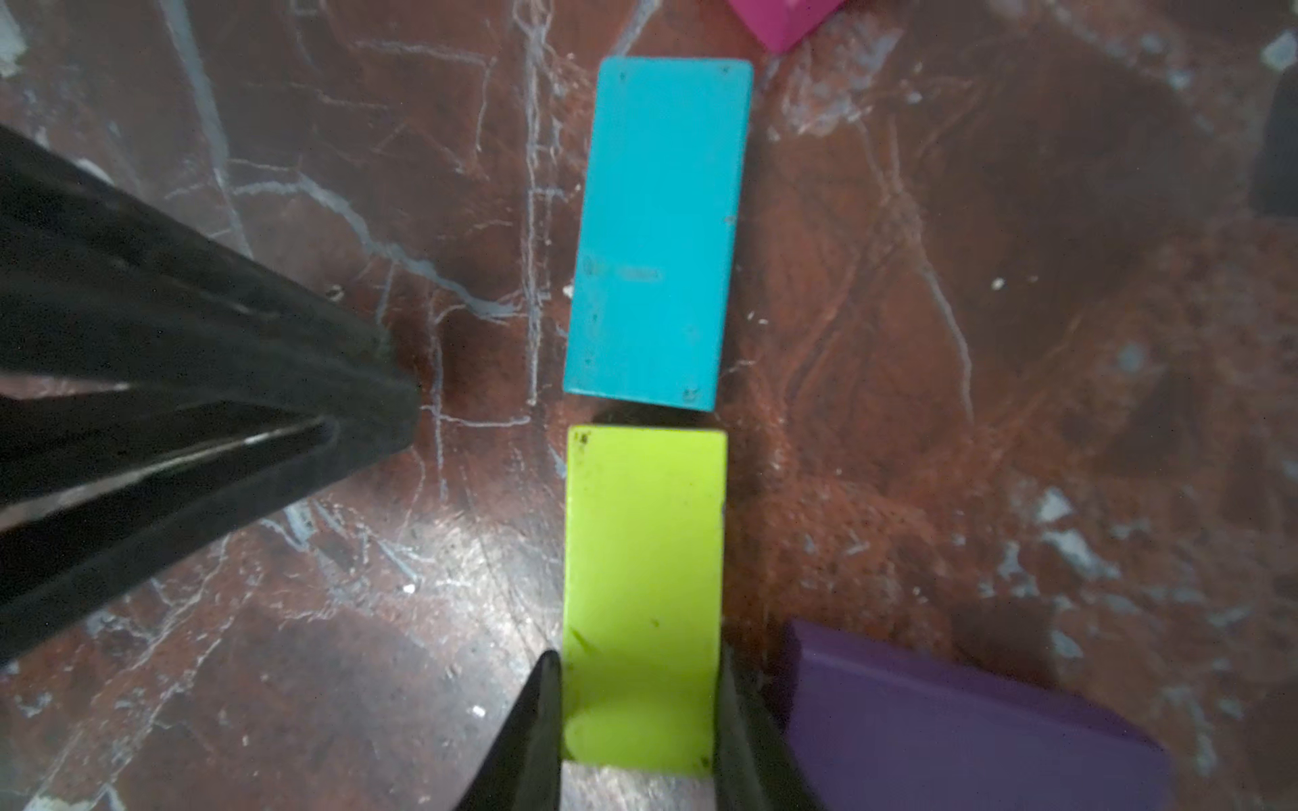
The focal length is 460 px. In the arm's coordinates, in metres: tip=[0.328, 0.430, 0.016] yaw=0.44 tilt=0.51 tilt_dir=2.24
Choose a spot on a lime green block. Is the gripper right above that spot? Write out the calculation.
Lime green block: at (643, 582)
Spot straight below the gripper: (636, 668)
Gap right in the image ≈ 0.003 m
Gap up in the image ≈ 0.020 m
Image right, in the arm's axes = (cos(yaw), sin(yaw)) = (cos(0.44), sin(0.44)) = (0.905, 0.426)
Image up, in the arm's axes = (-sin(yaw), cos(yaw)) = (-0.426, 0.905)
Move = gap right × image right + gap up × image up = 0.003 × (0.905, 0.426) + 0.020 × (-0.426, 0.905) = (-0.006, 0.019) m
Target = tip + move = (0.328, 0.430) + (-0.006, 0.019) = (0.322, 0.449) m
Length of the move = √((-0.006)² + 0.019²) = 0.01992 m
Lined up (within 0.02 m)? 0.01992 < 0.02, so yes
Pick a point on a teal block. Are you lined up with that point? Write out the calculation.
Teal block: at (657, 231)
Spot straight below the gripper: (636, 668)
Gap right in the image ≈ 0.005 m
Gap up in the image ≈ 0.081 m
Image right, in the arm's axes = (cos(yaw), sin(yaw)) = (cos(0.44), sin(0.44)) = (0.905, 0.426)
Image up, in the arm's axes = (-sin(yaw), cos(yaw)) = (-0.426, 0.905)
Move = gap right × image right + gap up × image up = 0.005 × (0.905, 0.426) + 0.081 × (-0.426, 0.905) = (-0.030, 0.075) m
Target = tip + move = (0.328, 0.430) + (-0.030, 0.075) = (0.298, 0.505) m
Length of the move = √((-0.030)² + 0.075²) = 0.081 m
Lined up (within 0.02 m)? 0.081 ≥ 0.02, so no
